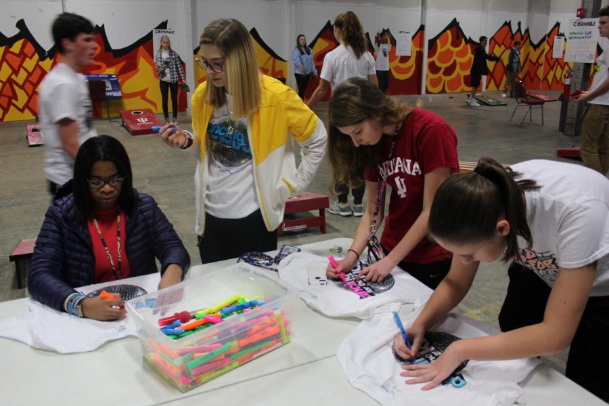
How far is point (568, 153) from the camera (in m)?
6.379
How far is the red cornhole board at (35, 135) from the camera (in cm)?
714.5
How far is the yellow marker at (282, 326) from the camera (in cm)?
143.2
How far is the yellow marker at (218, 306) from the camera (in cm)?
143.7
